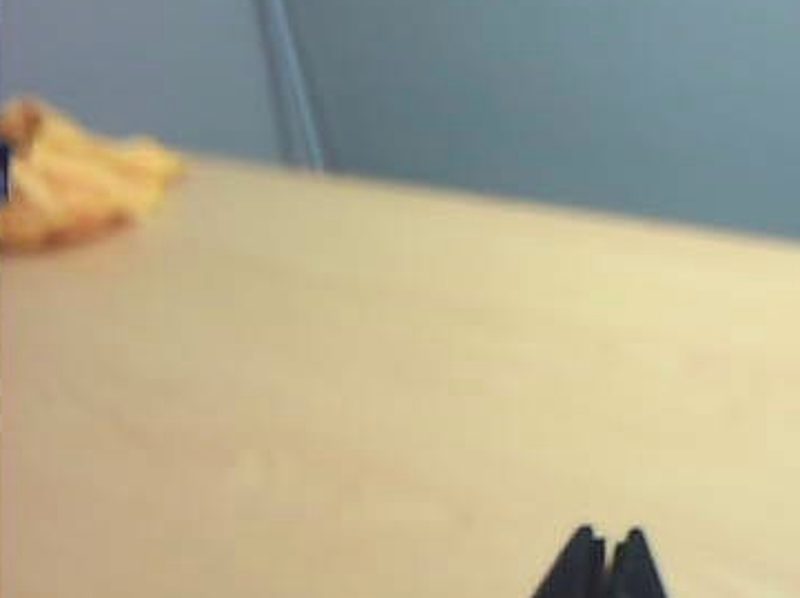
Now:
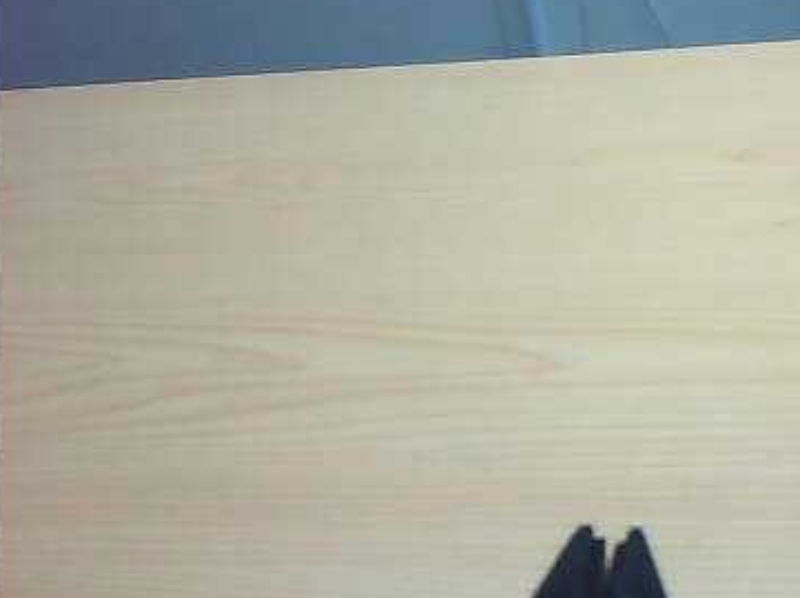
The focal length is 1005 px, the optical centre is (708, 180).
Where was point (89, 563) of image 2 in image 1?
out of view
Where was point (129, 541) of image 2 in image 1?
out of view
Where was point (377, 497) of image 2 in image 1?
out of view
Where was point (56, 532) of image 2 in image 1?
out of view
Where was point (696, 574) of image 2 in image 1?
out of view
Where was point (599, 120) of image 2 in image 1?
out of view
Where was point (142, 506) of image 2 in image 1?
out of view
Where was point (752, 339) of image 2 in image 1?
out of view
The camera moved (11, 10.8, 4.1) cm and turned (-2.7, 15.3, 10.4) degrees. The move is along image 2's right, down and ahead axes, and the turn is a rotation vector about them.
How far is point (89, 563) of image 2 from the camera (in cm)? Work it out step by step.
In image 1: out of view, so can't triangulate
Estimated depth ≈ 33.8 cm
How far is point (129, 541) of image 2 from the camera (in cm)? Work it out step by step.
In image 1: out of view, so can't triangulate
Estimated depth ≈ 34.5 cm
